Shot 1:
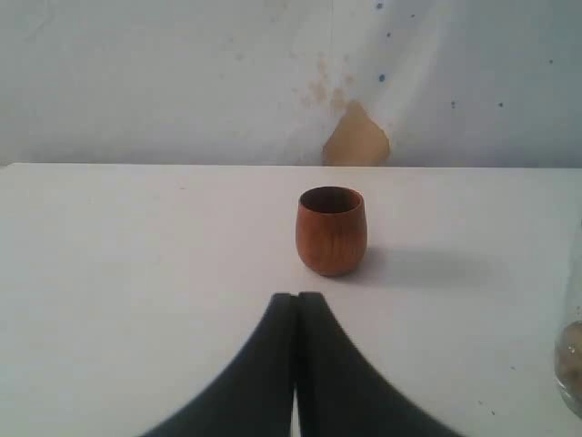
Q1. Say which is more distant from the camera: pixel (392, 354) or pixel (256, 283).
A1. Pixel (256, 283).

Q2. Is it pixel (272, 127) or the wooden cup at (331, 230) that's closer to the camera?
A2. The wooden cup at (331, 230).

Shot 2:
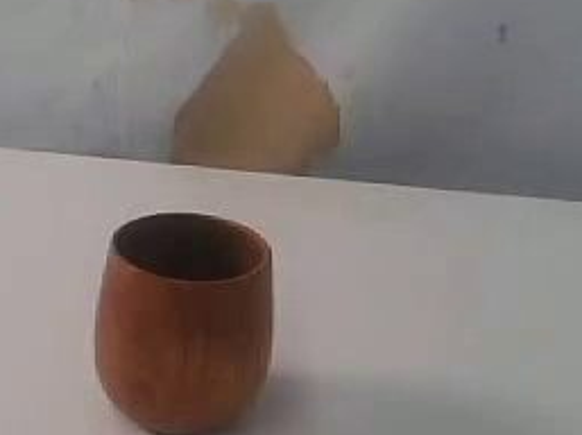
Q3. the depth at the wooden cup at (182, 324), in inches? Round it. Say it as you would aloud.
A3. Seventeen inches.

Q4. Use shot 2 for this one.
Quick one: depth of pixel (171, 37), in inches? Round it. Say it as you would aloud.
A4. Twenty-nine inches.

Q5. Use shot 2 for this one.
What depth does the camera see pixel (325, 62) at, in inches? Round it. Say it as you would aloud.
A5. Twenty-nine inches.

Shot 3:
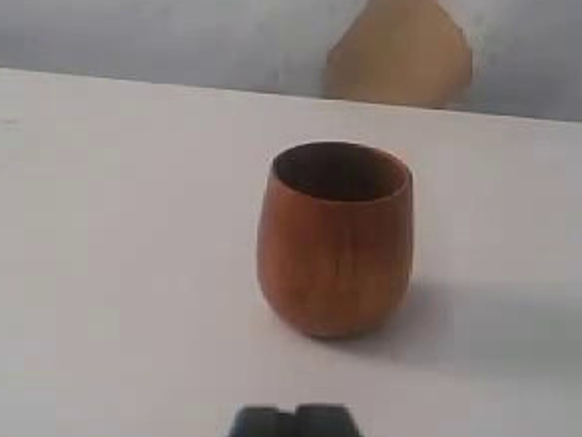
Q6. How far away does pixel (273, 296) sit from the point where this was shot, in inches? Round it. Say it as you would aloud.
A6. Eighteen inches.

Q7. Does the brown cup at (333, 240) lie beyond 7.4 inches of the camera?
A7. Yes.

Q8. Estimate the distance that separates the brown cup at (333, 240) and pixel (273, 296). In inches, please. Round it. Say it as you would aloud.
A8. Two inches.

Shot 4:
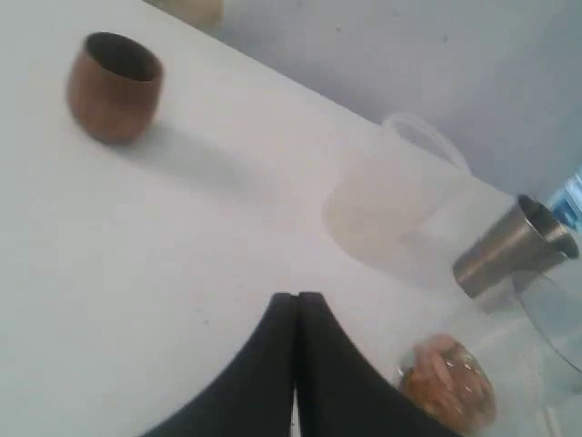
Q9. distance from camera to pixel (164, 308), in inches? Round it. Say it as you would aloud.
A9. Thirteen inches.

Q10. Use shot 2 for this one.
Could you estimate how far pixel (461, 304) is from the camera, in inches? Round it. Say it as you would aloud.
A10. Twenty-four inches.

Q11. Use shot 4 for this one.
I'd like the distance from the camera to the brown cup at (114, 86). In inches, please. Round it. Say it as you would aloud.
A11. Fourteen inches.

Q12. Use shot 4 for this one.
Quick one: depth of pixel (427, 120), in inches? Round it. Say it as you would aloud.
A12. Thirty-two inches.

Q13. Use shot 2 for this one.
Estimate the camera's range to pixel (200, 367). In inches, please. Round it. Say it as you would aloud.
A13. Seventeen inches.

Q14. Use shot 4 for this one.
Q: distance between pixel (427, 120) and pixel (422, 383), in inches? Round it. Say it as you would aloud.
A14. Twenty-one inches.

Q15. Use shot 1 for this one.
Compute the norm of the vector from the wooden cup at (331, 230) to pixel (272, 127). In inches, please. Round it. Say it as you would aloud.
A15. Fifteen inches.

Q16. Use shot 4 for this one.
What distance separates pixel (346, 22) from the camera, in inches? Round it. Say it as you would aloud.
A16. Twenty-seven inches.

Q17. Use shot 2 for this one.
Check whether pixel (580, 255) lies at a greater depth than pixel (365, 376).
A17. Yes.

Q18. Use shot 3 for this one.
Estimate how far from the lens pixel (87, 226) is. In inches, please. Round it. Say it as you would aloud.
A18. Twenty-one inches.

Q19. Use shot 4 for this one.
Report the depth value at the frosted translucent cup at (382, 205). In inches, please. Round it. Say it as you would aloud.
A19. Eighteen inches.

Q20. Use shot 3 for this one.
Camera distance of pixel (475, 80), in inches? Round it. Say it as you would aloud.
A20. Twenty-nine inches.

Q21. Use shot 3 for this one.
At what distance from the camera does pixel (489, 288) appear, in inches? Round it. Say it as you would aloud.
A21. Twenty inches.

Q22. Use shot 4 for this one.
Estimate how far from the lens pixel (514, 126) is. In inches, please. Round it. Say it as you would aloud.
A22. Thirty-two inches.

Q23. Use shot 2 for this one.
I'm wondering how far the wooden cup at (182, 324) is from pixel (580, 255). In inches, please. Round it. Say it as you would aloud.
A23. Thirteen inches.

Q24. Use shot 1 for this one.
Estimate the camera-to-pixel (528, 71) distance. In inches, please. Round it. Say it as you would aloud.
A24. Twenty-seven inches.

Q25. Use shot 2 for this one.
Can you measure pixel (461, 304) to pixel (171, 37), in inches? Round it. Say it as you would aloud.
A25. Ten inches.

